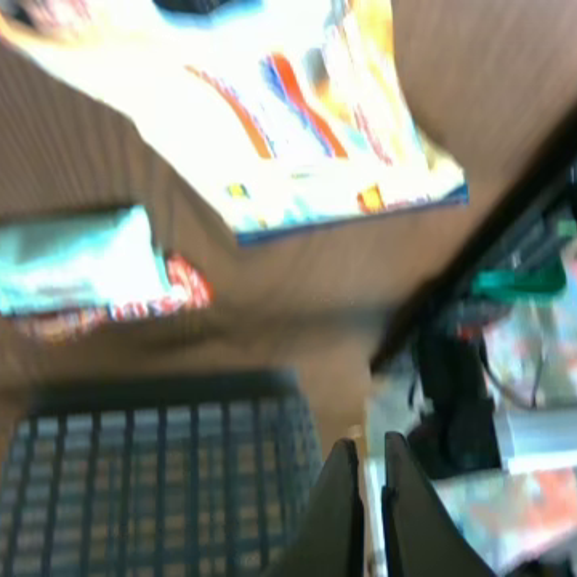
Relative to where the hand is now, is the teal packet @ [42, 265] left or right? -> Left
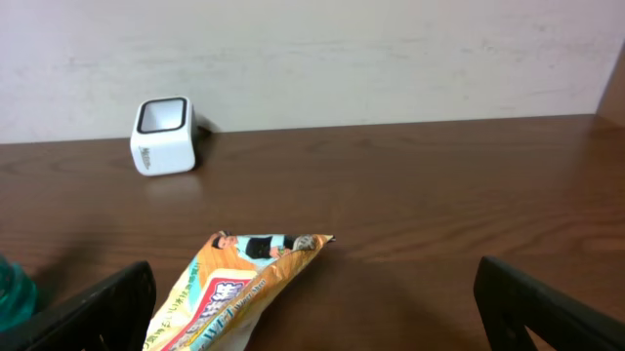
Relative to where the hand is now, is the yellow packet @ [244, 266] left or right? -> Left
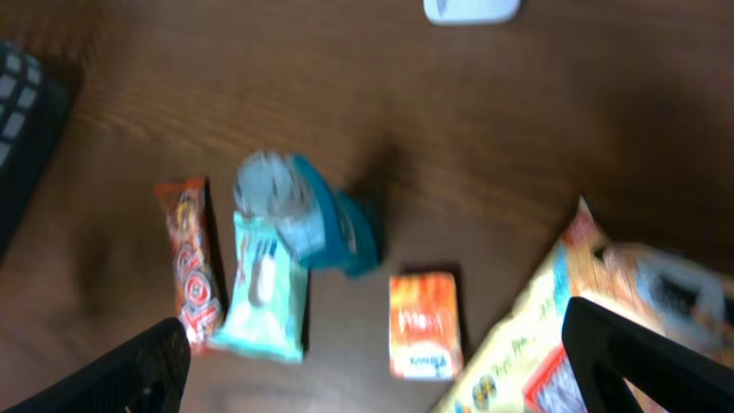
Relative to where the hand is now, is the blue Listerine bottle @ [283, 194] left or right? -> Left
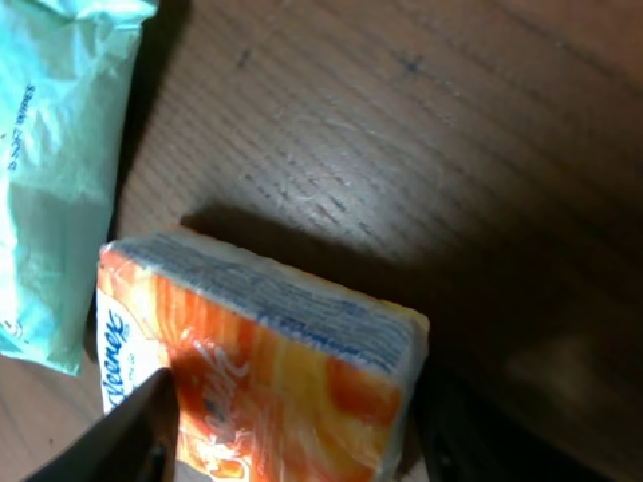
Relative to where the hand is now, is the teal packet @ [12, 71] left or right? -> Left
